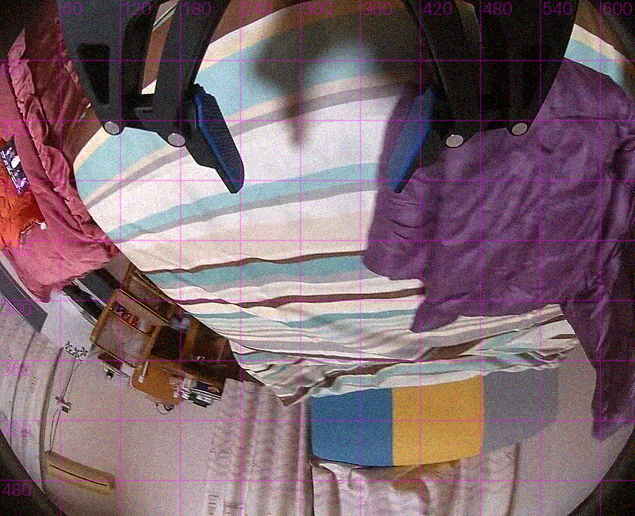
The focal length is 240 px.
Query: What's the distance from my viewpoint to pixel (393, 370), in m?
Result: 0.826
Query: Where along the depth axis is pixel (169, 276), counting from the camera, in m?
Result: 0.330
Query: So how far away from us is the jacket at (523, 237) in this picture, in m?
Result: 0.142
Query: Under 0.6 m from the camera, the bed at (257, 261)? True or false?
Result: True
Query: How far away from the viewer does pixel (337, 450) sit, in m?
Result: 0.818
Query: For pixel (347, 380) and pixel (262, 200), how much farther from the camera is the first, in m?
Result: 0.669
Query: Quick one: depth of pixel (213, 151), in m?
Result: 0.081
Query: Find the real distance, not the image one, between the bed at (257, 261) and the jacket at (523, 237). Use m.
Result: 0.267
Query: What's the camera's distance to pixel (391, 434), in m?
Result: 0.756
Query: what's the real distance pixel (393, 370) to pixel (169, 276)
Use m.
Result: 0.835
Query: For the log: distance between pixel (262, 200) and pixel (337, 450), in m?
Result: 1.131
